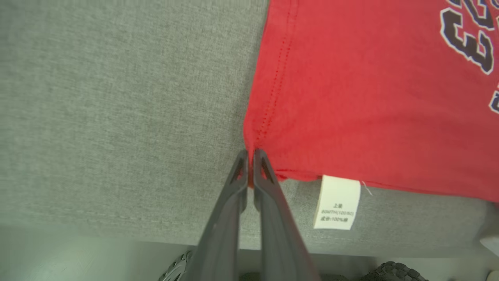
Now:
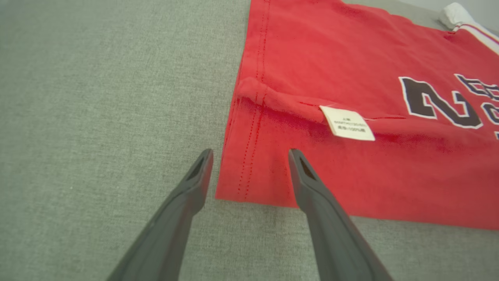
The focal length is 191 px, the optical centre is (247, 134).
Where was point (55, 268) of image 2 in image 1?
[98, 36]
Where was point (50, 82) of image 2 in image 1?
out of view
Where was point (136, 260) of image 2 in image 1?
on the gripper
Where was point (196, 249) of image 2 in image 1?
[246, 46]
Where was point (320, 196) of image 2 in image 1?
on the gripper
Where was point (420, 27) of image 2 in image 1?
out of view
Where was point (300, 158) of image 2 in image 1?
on the gripper
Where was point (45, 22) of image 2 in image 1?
out of view
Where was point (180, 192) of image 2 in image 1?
on the gripper
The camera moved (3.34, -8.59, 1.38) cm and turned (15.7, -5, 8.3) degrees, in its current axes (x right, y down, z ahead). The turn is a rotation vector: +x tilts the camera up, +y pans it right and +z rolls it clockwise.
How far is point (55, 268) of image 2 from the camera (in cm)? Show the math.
Same point in image 1: (98, 36)
Lens distortion: too large to triangulate
Estimated depth ≈ 9.8 cm
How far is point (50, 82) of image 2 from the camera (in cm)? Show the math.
Same point in image 1: out of view, so can't triangulate
Estimated depth ≈ 13.9 cm
